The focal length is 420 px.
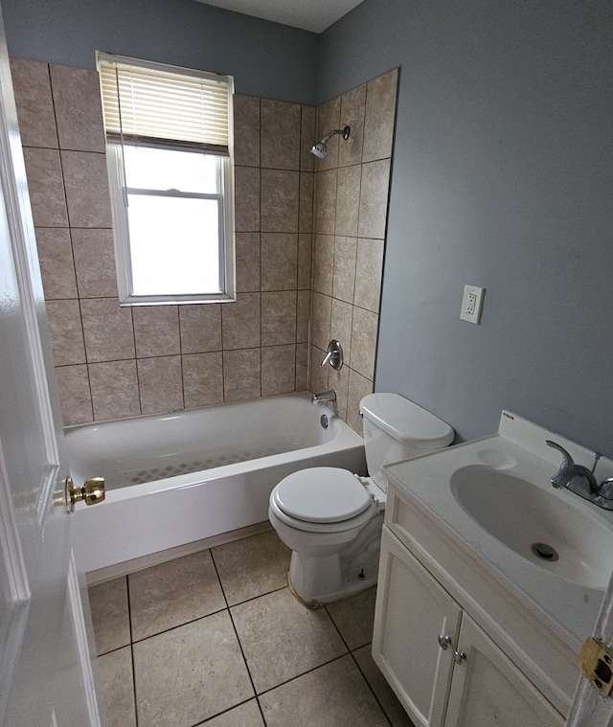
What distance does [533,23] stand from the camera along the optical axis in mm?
1177

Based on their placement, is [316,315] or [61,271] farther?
[316,315]

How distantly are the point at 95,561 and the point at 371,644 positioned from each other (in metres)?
1.18

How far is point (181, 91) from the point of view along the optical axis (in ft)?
7.07

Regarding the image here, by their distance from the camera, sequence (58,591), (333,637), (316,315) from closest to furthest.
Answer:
(58,591) < (333,637) < (316,315)

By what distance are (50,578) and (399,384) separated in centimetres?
156

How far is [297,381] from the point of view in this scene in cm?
284

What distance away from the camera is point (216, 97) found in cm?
223

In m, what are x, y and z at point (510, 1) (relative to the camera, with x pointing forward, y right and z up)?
(1.23, 0.60, 1.06)

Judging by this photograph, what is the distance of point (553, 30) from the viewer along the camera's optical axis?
3.69ft

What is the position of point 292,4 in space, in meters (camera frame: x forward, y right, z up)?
(1.99, -0.07, 1.70)

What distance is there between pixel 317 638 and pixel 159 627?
0.61 meters

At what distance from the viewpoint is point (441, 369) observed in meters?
1.67

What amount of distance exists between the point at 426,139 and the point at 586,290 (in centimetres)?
88

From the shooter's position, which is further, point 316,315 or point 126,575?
point 316,315

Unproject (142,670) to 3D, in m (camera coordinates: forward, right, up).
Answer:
(1.48, -0.58, -1.08)

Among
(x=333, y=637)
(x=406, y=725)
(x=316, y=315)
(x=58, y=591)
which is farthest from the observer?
(x=316, y=315)

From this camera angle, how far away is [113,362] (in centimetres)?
231

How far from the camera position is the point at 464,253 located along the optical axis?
150 centimetres

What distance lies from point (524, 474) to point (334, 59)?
85.7 inches

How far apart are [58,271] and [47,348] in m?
1.56

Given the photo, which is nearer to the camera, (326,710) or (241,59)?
(326,710)

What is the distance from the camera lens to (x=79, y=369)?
2244mm
